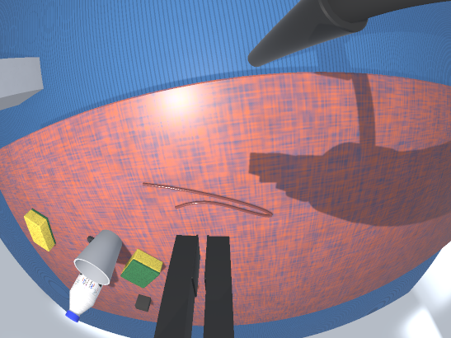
Align with the spot at pixel (105,190): left or right?
Answer:
Left
Align with the sponge at (142,269): left or right?
Answer:
Left
Align with the cup at (100,257): left or right?
Answer:
Left
Align with the bottle at (82,297): left or right?
Answer:
Left
Align with the spot at pixel (413,131): left or right?
Answer:
Right
Align with the spot at pixel (101,158): left or right?
Answer:
Left
In the approach direction, what's the distance between the fingertips and the cup at (100,257)?
Answer:
Approx. 3.7 inches
